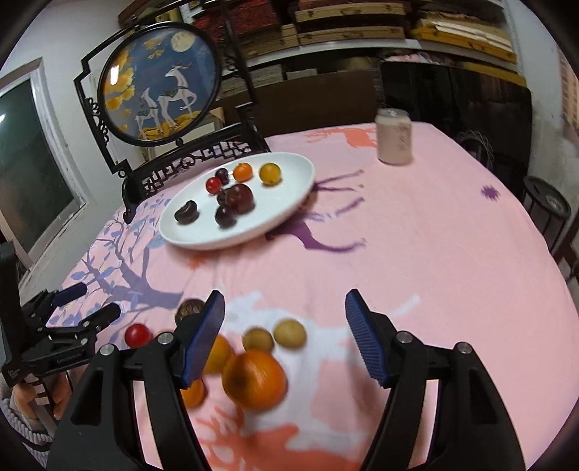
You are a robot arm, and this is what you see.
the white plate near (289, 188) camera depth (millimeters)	334
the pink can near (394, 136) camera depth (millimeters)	302
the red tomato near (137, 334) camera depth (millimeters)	175
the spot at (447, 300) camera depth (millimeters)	150
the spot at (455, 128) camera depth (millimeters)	828
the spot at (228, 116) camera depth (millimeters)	1093
